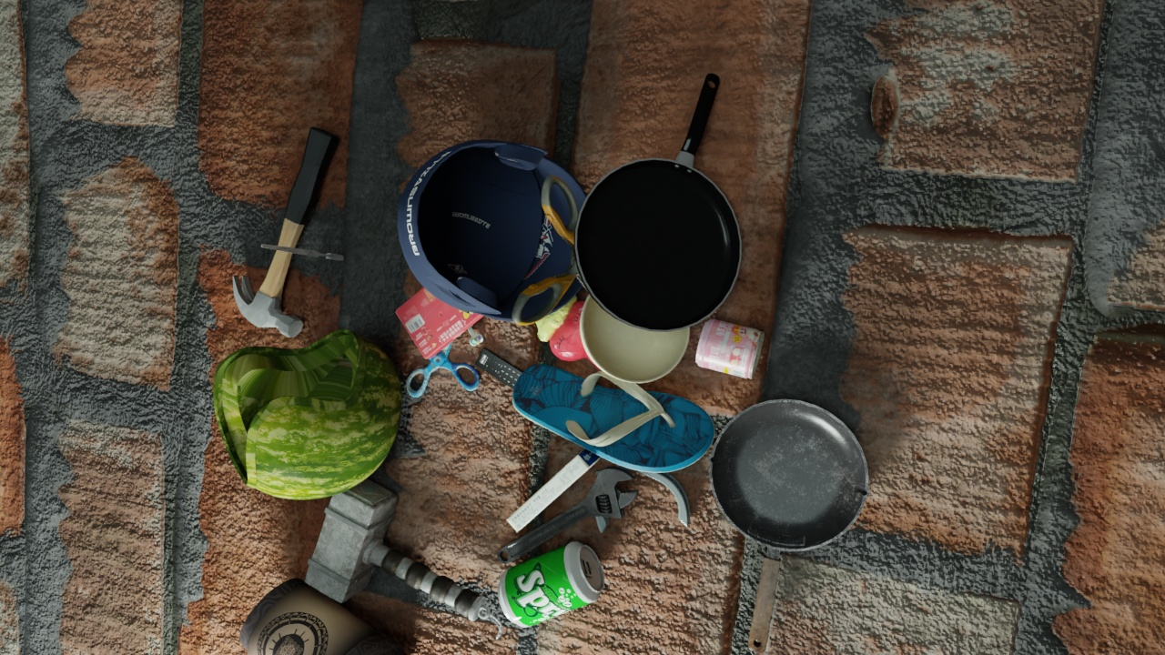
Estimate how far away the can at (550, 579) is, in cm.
120.2
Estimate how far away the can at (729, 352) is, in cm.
110.3
